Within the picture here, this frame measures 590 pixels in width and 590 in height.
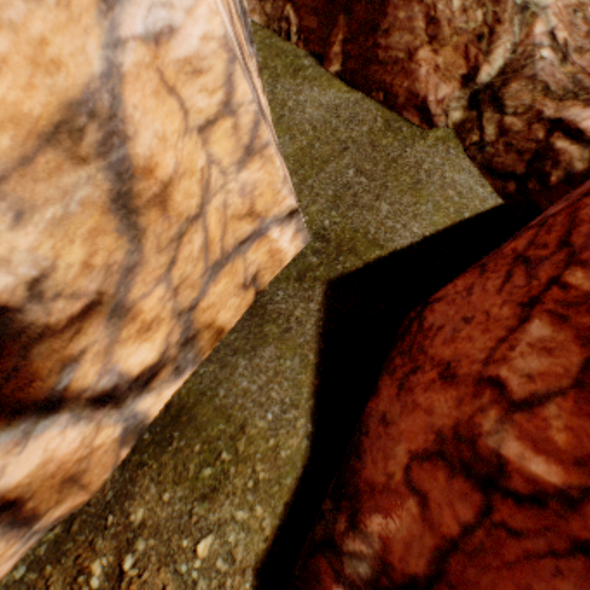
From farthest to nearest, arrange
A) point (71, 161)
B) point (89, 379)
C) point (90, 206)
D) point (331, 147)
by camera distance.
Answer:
point (331, 147) → point (89, 379) → point (90, 206) → point (71, 161)

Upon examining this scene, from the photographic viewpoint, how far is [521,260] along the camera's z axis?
6.15 m

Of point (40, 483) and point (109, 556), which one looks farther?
point (109, 556)

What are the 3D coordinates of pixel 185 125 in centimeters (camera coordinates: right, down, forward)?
(-107, -172, 548)

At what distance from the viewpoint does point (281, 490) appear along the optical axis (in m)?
6.53

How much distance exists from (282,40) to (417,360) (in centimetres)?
754

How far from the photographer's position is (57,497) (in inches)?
260

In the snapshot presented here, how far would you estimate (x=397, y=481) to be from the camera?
5655 millimetres

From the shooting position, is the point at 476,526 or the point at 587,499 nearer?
the point at 587,499

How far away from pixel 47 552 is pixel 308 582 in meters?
3.05

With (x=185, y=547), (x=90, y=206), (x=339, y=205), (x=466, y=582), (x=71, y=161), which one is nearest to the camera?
(x=71, y=161)

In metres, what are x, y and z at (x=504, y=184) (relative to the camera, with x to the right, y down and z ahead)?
(3.38, -1.79, 8.44)

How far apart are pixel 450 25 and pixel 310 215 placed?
4.31 meters

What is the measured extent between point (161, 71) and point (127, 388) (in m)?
3.54

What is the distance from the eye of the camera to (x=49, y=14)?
11.9 feet

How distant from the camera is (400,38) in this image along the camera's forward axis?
942cm

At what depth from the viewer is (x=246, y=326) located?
319 inches

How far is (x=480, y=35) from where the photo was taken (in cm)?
895

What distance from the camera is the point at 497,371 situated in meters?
5.54

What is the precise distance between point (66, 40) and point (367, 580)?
519 centimetres

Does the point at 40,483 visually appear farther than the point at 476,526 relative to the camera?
Yes

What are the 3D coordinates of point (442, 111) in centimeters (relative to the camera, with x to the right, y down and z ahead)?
(261, -325, 917)

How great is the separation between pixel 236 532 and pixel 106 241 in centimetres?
338
